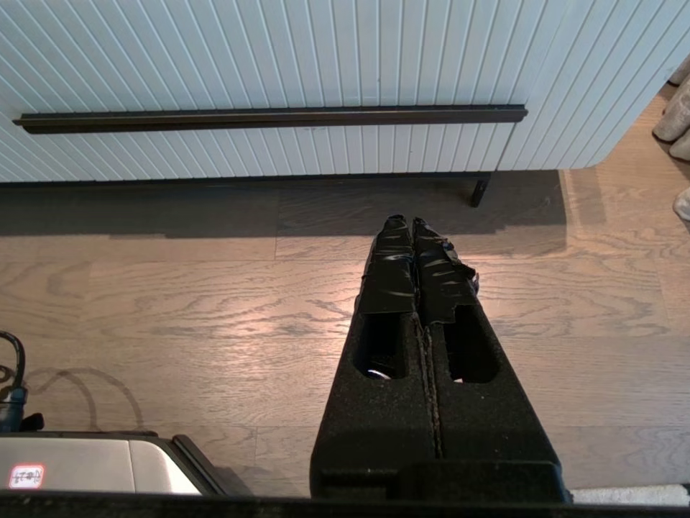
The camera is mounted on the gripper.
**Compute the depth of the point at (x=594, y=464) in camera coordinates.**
61.3 cm

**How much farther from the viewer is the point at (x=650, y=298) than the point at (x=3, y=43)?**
23.4 cm

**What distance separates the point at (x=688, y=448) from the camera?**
60.9 cm

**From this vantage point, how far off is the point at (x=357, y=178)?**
78.4 cm

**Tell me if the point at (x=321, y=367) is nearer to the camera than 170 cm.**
yes

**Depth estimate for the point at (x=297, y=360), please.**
70.3 cm

